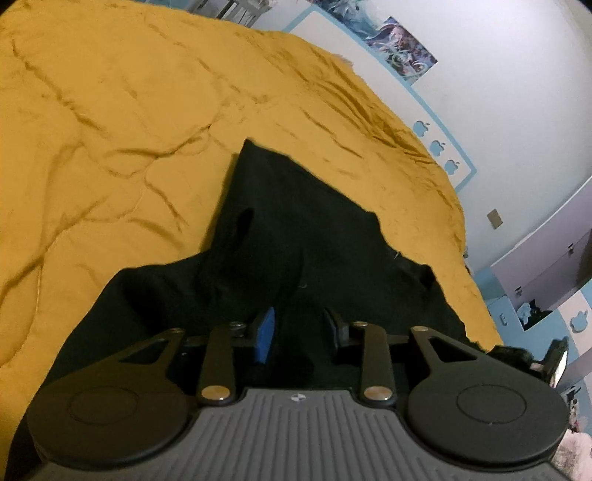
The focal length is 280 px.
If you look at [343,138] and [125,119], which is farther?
[343,138]

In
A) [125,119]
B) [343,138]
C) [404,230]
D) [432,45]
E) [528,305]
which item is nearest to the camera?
[125,119]

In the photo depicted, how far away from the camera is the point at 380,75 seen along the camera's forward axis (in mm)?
1458

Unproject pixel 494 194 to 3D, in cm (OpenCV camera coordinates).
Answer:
(148.5, -38.1, 169.9)

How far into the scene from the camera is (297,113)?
24.89 inches

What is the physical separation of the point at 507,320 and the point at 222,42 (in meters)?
2.22

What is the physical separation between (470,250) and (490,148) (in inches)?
33.89

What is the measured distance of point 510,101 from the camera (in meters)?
1.31

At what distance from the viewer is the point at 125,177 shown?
151mm

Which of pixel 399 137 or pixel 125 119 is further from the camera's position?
pixel 399 137

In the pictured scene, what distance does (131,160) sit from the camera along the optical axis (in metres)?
0.16

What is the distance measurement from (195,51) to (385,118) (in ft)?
3.79

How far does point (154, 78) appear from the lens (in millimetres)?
241

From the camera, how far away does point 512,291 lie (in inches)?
64.74

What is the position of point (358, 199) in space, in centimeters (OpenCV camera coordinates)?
(10.7, -8.1, 48.6)

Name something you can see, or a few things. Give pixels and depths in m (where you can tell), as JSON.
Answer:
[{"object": "black garment", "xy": [296, 240]}, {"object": "mustard-yellow bedspread", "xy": [111, 129], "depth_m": 0.159}]

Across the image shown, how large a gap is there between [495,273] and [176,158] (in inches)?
81.10

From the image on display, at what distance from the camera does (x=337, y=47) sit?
55.31 inches
